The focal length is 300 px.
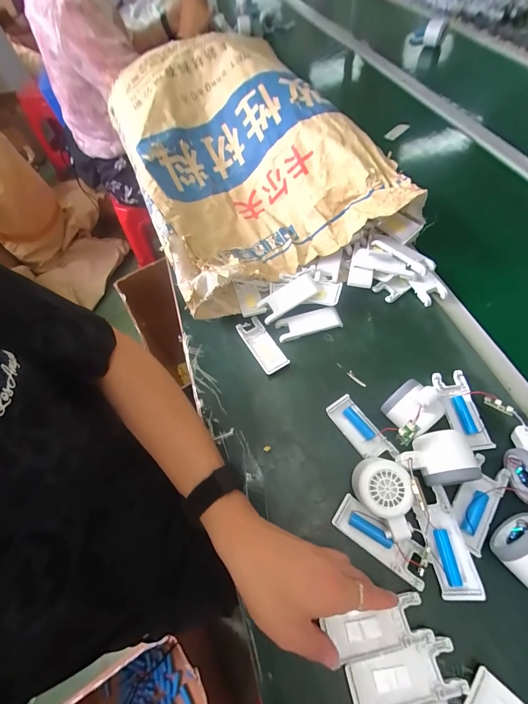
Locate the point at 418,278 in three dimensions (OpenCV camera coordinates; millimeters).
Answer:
(252, -119, 494)

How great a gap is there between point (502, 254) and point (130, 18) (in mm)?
2220

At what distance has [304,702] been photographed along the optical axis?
0.952 ft

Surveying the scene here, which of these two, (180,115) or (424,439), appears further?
(180,115)

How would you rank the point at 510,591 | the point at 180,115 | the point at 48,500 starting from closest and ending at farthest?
the point at 48,500
the point at 510,591
the point at 180,115

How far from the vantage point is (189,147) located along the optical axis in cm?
62.3

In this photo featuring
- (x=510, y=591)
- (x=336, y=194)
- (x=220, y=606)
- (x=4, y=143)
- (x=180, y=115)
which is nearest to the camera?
(x=510, y=591)

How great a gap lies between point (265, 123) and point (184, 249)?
12.40 inches

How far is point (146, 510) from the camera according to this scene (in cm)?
40.8

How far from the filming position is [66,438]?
26.9cm

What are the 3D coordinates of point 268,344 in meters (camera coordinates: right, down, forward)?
(0.006, -0.013, 0.490)

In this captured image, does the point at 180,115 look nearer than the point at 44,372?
No

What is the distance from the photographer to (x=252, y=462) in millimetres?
402

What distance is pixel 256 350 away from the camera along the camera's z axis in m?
0.486

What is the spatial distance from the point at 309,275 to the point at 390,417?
264 millimetres

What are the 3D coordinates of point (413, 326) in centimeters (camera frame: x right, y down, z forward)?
(23.6, -4.0, 48.1)

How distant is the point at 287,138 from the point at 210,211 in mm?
187

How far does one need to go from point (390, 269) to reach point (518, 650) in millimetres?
472

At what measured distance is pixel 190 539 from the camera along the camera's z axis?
43.0 cm

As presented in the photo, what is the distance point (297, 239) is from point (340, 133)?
17.6 cm

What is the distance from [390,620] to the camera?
1.015 ft

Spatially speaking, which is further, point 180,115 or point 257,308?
point 180,115

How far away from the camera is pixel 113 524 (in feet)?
1.116
